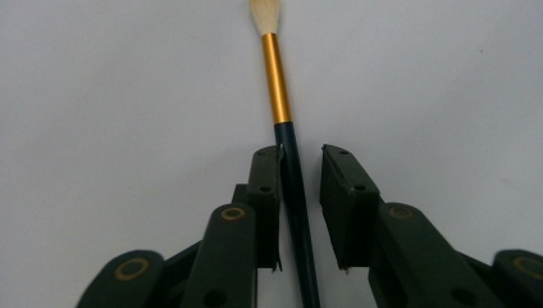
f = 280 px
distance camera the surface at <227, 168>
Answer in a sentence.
It's about 11.2 centimeters away.
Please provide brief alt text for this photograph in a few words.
Paintbrush between dark gripper jaws
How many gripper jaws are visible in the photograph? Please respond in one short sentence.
There are two gripper jaws visible.
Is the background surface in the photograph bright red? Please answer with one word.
No
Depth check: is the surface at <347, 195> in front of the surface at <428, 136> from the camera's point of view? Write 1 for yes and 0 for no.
1
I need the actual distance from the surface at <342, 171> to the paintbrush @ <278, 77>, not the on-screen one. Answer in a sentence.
The distance is about 4.9 centimeters.
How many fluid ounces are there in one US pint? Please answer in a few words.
16 US fluid ounces
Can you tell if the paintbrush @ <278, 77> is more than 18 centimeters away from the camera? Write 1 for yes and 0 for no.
0
